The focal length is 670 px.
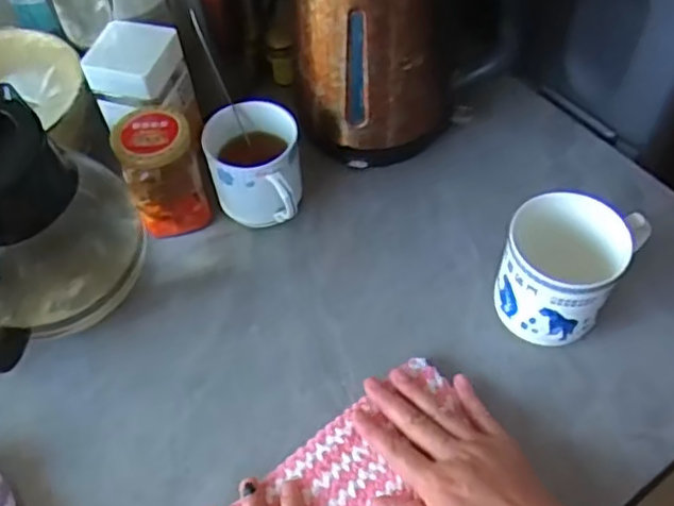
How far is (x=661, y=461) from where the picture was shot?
477 millimetres

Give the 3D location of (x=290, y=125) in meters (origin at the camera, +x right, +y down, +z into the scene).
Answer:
(-0.039, -0.107, 0.564)

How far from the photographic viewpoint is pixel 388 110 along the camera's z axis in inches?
23.54

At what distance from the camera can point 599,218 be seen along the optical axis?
1.583 feet

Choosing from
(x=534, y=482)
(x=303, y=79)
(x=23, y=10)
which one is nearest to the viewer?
(x=534, y=482)

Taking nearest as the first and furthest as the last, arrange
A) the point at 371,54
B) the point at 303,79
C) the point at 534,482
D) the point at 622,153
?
the point at 534,482
the point at 371,54
the point at 303,79
the point at 622,153

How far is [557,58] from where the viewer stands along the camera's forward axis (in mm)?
646

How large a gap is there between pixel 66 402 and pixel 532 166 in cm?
45.7

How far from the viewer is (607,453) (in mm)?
477

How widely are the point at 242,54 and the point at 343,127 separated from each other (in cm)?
15.3

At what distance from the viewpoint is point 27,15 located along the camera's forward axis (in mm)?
752

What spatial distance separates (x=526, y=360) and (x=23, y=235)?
394 millimetres

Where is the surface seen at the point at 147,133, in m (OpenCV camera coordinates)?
(-0.155, -0.098, 0.549)

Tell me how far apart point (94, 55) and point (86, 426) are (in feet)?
1.00

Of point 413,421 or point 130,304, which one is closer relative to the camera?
point 413,421

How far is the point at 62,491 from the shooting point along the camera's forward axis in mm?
487

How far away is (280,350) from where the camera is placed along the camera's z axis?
0.55m

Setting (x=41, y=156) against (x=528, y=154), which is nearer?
(x=41, y=156)

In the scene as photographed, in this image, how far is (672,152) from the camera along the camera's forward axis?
3.199 ft

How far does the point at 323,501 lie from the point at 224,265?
0.741 ft

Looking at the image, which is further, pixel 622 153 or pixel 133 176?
pixel 622 153

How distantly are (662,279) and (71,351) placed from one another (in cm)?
49.4

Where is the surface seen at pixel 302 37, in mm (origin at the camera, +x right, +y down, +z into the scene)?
(-29, -184, 573)
